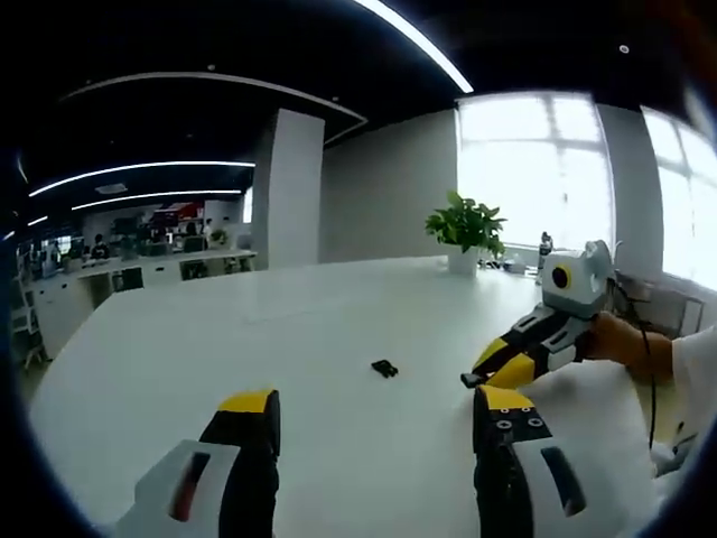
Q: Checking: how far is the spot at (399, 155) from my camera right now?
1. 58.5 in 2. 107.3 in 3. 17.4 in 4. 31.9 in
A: 2. 107.3 in
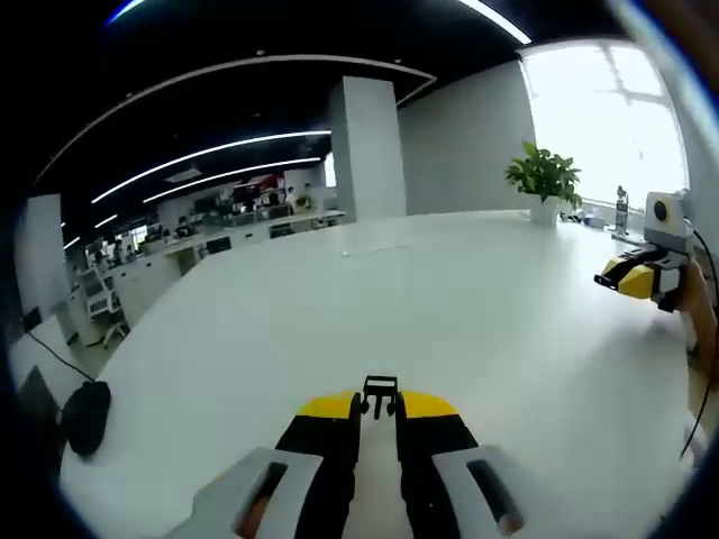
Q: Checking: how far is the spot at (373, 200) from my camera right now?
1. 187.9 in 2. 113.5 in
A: 2. 113.5 in
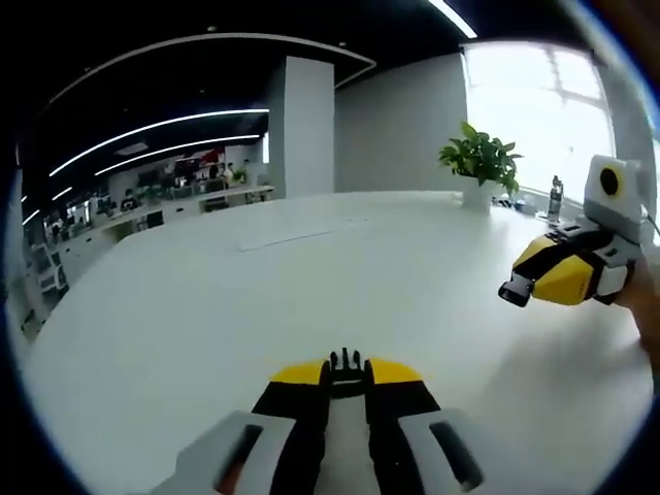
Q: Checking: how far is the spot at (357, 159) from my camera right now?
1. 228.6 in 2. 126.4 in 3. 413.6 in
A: 2. 126.4 in
